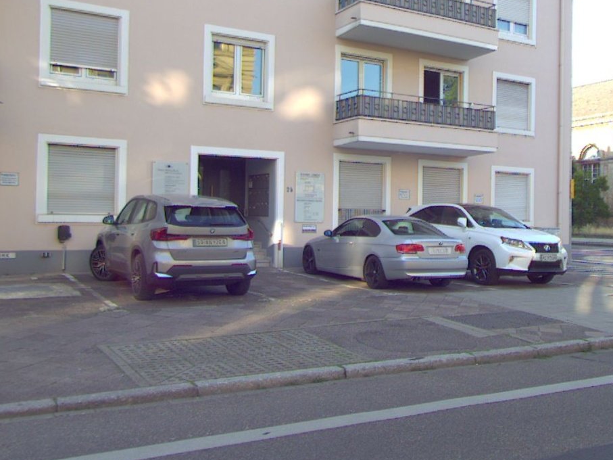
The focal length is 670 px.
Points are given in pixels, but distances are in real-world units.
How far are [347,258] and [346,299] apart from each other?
2941 mm

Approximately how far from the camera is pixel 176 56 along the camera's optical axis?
48.6 ft

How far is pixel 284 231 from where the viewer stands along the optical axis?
53.4 feet

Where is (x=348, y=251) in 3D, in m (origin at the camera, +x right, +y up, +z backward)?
(0.86, -0.42, -13.35)

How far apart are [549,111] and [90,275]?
1458cm

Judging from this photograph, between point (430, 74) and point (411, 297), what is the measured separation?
12105 mm

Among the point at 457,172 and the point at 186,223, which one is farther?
the point at 457,172

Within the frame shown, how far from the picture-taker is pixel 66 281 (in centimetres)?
1191

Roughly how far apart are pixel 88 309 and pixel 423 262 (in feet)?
19.3

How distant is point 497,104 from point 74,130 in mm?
11987

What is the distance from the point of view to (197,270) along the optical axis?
399 inches

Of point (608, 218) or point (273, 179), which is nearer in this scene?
point (273, 179)

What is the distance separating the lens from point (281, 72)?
1605 cm

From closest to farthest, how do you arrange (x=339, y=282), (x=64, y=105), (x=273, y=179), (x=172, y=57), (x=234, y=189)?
1. (x=339, y=282)
2. (x=64, y=105)
3. (x=172, y=57)
4. (x=273, y=179)
5. (x=234, y=189)

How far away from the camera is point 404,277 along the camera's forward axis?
544 inches

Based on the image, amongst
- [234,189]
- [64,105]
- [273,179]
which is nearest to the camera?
[64,105]

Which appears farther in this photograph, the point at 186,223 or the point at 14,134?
the point at 14,134

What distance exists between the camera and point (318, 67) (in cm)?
1652

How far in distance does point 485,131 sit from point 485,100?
195 centimetres

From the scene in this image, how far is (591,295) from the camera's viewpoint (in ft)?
38.5

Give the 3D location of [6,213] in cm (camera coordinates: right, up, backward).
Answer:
(-588, 33, -1341)

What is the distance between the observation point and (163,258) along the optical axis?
32.7ft

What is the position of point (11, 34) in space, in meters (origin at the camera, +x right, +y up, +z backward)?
(-5.78, 3.70, -13.31)
